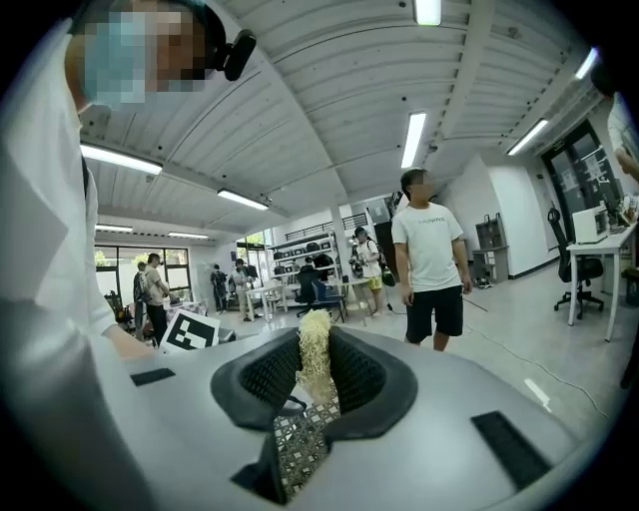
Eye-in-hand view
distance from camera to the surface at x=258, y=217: 440.4 cm
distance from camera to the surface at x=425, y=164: 261.7 cm
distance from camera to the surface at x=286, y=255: 417.8 cm
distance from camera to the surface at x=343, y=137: 195.3 cm
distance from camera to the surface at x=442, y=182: 342.7 cm
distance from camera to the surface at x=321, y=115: 151.3 cm
